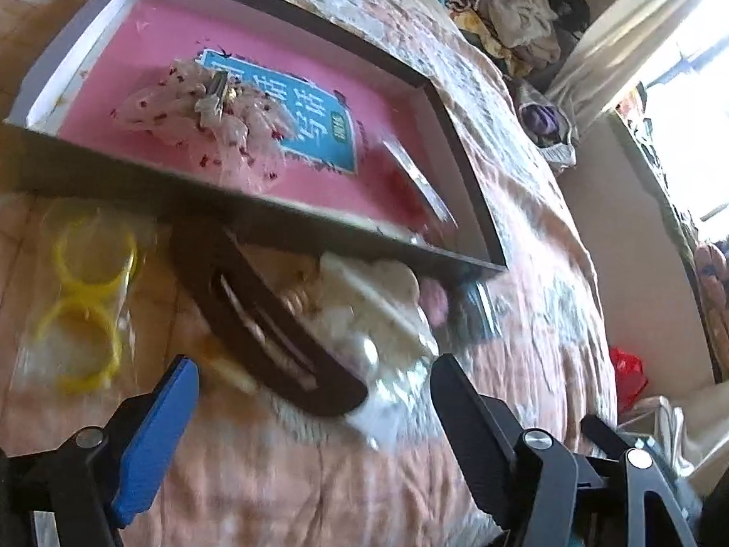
Question: Measure how far the shallow box near (213, 207) and the blue card near (307, 116) are from each other. (Unit: inches)
Answer: Roughly 5.3 inches

Question: What distance separates the frilly pink hair bow from the camera? (Unit: inches)
Answer: Roughly 6.8 inches

Question: Distance of the blue card from the lens? (Unit: inches)
Answer: Roughly 10.3 inches

Question: Measure longest side of the long brown hair clip. (Unit: inches)
Answer: Roughly 4.3 inches

